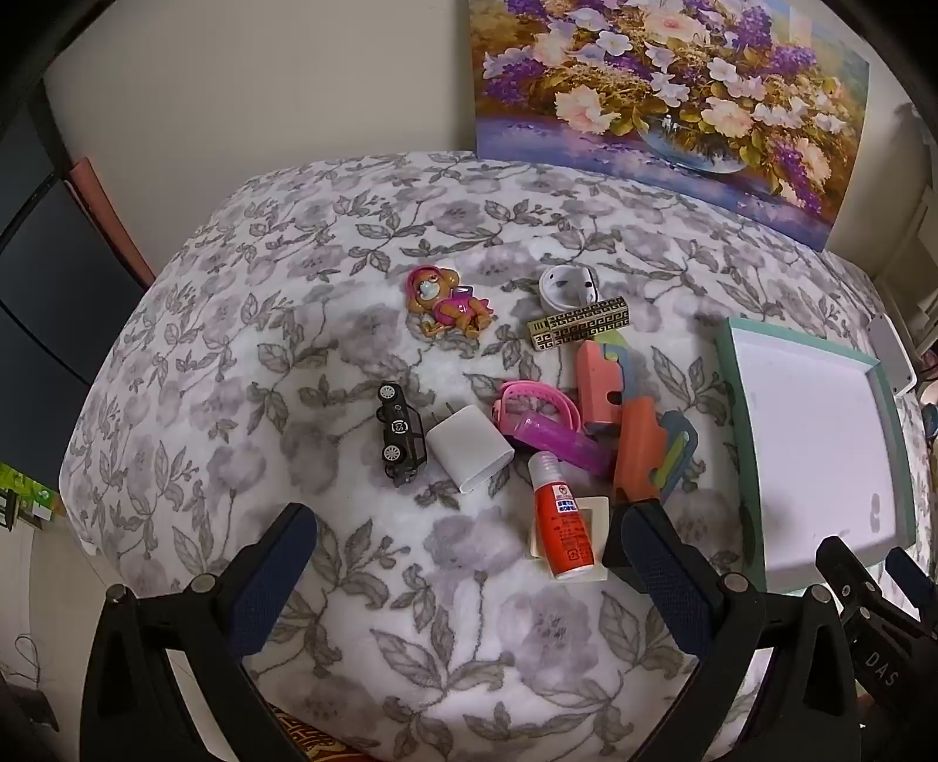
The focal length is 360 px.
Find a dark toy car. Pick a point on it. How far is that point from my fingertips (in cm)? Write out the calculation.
Where the fingertips would meet: at (466, 496), depth: about 13.1 cm
Dark toy car: at (405, 451), depth: about 22.2 cm
Forward = object depth - fingertip depth = 22.2 - 13.1 = 9.1 cm
Right of the fingertips: about -3.9 cm
Down from the fingertips: about -0.5 cm
Straight-line distance = sqrt(forward^2 + right^2 + down^2) = sqrt(9.1^2 + (-3.9)^2 + (-0.5)^2) = 9.9 cm
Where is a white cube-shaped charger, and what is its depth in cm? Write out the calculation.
Position in the image: (467, 443)
Opposite edges: (442, 467), (496, 427)
Size in pixels = sqrt((496 - 442)^2 + (467 - 427)^2) = 67 px
Physical size: about 4.2 cm
Distance = focal length * physical size / size in pixels = 360 * 4.2 / 67 = 22.6 cm
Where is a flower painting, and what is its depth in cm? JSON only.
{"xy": [672, 125], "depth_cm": 31.3}
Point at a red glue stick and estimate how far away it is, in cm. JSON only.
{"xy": [568, 551], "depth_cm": 17.0}
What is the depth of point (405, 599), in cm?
20.5
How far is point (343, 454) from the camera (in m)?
0.254
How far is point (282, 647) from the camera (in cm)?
18.8
